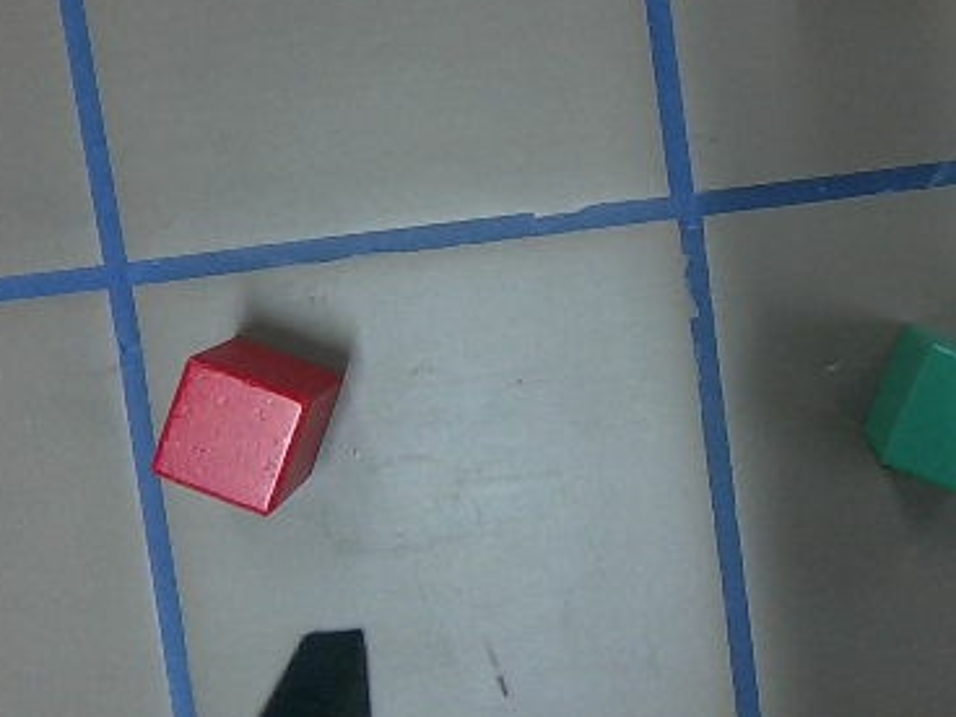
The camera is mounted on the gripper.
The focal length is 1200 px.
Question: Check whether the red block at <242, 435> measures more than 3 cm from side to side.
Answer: Yep

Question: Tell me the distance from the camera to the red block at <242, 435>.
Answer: I'd say 45.1 cm.

